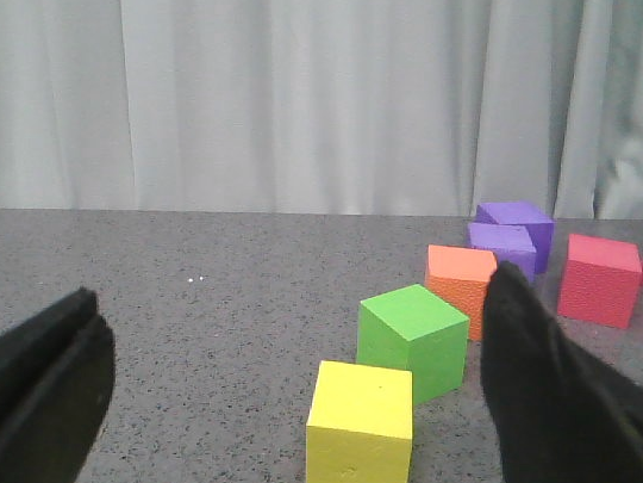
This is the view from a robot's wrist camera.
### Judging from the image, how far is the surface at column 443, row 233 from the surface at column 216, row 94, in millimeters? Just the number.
332

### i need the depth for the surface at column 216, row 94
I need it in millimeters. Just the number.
716

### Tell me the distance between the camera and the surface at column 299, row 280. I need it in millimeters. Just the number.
616

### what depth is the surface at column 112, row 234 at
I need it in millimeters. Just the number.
707

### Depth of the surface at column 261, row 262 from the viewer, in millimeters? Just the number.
649

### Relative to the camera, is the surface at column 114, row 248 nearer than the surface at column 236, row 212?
yes

